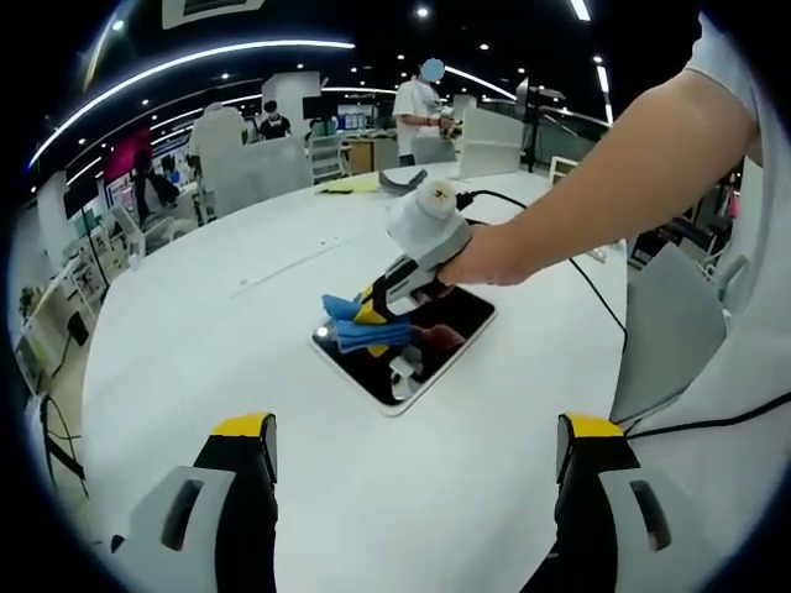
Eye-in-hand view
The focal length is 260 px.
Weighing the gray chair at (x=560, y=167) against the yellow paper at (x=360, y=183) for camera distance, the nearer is the yellow paper.
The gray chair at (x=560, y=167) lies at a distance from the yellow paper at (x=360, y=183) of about 1091 millimetres.
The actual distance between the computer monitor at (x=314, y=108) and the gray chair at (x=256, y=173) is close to 3126 millimetres.
